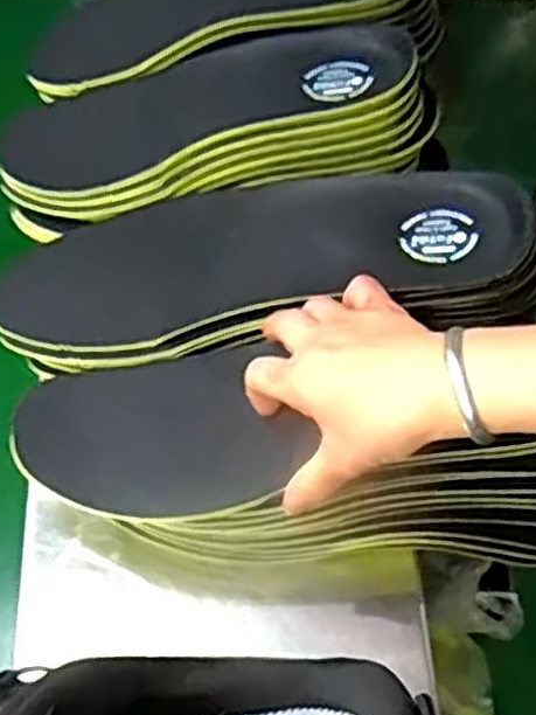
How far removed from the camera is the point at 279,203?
0.513 m

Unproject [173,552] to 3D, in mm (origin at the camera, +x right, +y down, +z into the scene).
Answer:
(-57, 117, 503)

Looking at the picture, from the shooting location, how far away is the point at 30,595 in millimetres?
515

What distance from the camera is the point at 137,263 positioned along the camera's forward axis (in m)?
0.540

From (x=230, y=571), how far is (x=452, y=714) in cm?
66.7

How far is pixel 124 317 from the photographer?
53.1 centimetres

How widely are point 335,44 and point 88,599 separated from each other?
1.247 feet

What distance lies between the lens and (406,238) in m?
0.502

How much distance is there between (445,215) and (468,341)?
0.498 ft

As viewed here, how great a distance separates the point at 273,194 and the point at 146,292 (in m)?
0.096

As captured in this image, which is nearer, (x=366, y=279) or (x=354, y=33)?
(x=366, y=279)

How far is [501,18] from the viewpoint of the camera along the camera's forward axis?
2.380 metres

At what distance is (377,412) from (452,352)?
42 millimetres

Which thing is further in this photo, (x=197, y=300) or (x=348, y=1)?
(x=348, y=1)

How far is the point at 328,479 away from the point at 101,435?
15.1cm

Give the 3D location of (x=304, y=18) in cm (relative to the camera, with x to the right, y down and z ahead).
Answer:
(2.4, -21.6, 59.3)

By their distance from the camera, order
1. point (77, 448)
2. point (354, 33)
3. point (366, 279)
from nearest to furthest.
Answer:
point (366, 279)
point (77, 448)
point (354, 33)

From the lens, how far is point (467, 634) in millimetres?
1138

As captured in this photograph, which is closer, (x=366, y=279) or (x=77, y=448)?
(x=366, y=279)

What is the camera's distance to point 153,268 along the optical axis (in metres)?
0.536

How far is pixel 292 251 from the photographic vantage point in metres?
0.505

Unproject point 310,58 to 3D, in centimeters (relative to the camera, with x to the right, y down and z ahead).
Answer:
(2.7, -18.5, 57.3)

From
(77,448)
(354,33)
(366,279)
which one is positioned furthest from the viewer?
(354,33)
